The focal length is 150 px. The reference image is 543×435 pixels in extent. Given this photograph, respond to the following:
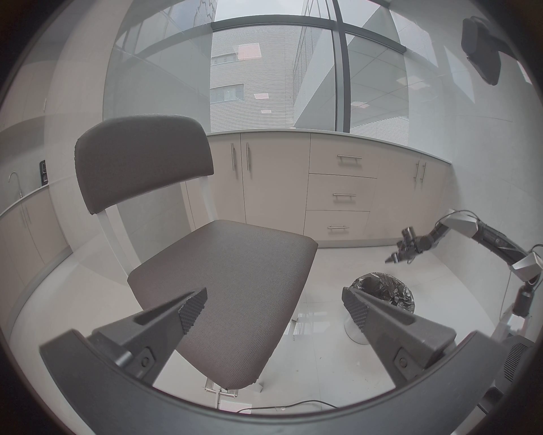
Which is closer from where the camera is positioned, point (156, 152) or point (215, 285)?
point (215, 285)

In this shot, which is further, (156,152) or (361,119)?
(361,119)

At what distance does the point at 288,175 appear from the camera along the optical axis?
802mm

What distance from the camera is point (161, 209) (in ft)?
2.19

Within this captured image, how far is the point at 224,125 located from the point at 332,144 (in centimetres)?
97.4

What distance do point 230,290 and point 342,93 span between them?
59.11 inches

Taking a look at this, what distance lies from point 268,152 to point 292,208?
354mm

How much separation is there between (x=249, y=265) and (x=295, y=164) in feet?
2.11

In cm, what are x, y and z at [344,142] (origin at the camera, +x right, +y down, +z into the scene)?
(40.6, -41.9, 70.3)

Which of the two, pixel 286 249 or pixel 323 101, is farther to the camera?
pixel 323 101

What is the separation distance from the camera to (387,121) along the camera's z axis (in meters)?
0.99

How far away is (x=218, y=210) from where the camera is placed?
3.006 feet

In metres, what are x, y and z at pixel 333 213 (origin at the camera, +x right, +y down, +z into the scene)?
(0.394, -0.033, 0.889)

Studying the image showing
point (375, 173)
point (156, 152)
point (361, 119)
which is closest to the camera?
point (156, 152)

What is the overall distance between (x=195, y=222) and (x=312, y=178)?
80.6 centimetres

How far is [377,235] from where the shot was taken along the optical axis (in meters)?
0.95

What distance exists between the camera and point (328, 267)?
0.89 m

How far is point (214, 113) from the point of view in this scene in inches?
43.44

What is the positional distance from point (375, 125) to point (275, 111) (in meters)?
0.92

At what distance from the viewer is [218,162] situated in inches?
30.56

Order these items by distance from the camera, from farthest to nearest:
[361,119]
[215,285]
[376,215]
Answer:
[361,119], [376,215], [215,285]

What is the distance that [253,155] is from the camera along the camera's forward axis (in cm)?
76.0

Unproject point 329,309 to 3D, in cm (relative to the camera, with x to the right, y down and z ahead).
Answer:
(28.9, 44.6, 62.2)
